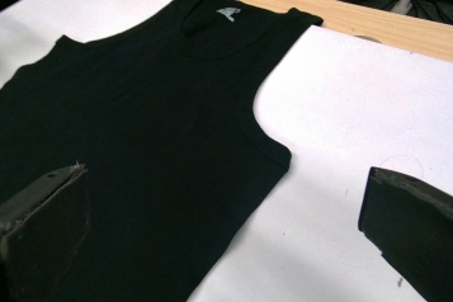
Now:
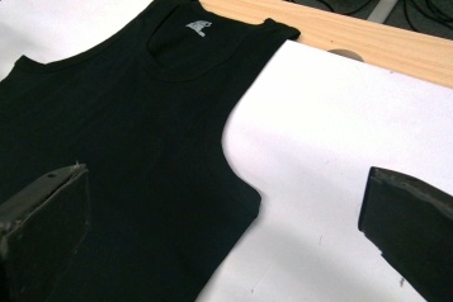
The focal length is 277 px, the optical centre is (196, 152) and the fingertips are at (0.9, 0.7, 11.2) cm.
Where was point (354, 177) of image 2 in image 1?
[377, 142]
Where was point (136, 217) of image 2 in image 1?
[174, 170]
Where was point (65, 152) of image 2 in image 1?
[106, 116]
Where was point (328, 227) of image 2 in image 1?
[354, 182]
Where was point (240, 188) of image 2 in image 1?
[272, 146]
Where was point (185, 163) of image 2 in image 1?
[220, 125]
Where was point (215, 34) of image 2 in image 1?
[243, 19]
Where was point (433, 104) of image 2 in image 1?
out of view
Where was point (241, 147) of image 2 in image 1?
[271, 113]
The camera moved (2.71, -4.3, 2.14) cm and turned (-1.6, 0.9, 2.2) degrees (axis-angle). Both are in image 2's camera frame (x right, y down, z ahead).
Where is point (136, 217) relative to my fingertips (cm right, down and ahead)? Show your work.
In image 1: (174, 170)
Lens distortion: small
Without the rotation = (174, 170) rotated by (1.6, -0.9, -2.2) degrees = (170, 163)
Disparity in y = 163 − 217 = -54 px
Pixels from centre = 163 − 152 = 11 px
Depth = (focal length × move down − pixels from centre × move ahead) / disparity = (277 × (-4.3) − 11 × 2.14) / (-54) = (-1191.1 − 23.54) / (-54) = -1214.64 / (-54) = 22.5 cm
Right of the camera = (x − centre x) × depth / focal length = (136 − 196) × 22.5 / 277 = -4.9 cm
Down from the camera = (y − centre y) × depth / focal length = (217 − 152) × 22.5 / 277 = 5.3 cm
Offset = (right, down, depth) − fingertips = (-4.9, 5.3, 22.5) − (0.9, 0.7, 11.2) = (-5.8, 4.6, 11.3) cm
Between the fingers? no
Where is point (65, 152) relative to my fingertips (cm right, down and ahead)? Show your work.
In image 1: (106, 116)
Lens distortion: small
Without the rotation = (106, 116) rotated by (1.6, -0.9, -2.2) degrees = (99, 111)
Disparity in y = 111 − 152 = -41 px
Pixels from centre = 111 − 152 = -41 px
Depth = (focal length × move down − pixels from centre × move ahead) / disparity = (277 × (-4.3) − (-41) × 2.14) / (-41) = (-1191.1 − (-87.74)) / (-41) = -1103.36 / (-41) = 26.9 cm
Right of the camera ≈ -12.8 cm
Down from the camera ≈ 0.1 cm
Offset = (right, down, depth) − fingertips = (-12.8, 0.1, 26.9) − (0.9, 0.7, 11.2) = (-13.7, -0.6, 15.7) cm
Between the fingers? no
